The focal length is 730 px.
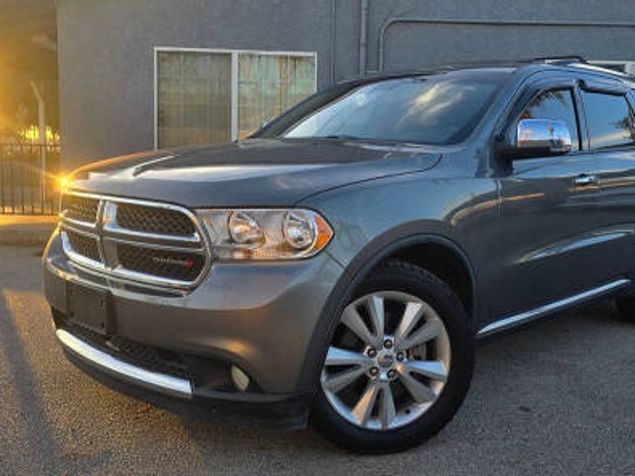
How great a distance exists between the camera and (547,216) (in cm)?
372

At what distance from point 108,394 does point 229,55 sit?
6.01m

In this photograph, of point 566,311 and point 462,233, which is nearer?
point 462,233

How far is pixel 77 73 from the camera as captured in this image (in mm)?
8865

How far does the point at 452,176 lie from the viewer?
3.20m

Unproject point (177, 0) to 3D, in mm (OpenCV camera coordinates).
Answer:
(-1674, -2843, 8777)

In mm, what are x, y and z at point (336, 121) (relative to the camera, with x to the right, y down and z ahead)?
(110, -659, 4116)

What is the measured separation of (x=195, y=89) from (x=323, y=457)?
671 centimetres

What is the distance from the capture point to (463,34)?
28.7 ft

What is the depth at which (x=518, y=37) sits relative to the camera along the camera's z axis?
871 centimetres

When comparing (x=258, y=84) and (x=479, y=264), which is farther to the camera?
(x=258, y=84)

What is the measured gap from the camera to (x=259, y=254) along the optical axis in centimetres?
262

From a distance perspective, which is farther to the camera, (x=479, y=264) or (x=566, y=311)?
(x=566, y=311)

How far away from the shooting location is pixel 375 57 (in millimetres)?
8835

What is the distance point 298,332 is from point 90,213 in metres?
1.18

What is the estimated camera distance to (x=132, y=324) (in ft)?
9.14

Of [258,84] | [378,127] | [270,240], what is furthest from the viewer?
[258,84]

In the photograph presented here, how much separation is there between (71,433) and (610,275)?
320 cm

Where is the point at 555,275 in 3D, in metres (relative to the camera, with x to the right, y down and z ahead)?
(1.28, 0.20, 3.87)

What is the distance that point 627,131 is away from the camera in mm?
4711

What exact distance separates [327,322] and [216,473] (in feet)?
2.53

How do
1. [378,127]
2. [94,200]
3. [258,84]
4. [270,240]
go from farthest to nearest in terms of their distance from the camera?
[258,84]
[378,127]
[94,200]
[270,240]

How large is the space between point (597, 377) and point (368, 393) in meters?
1.80
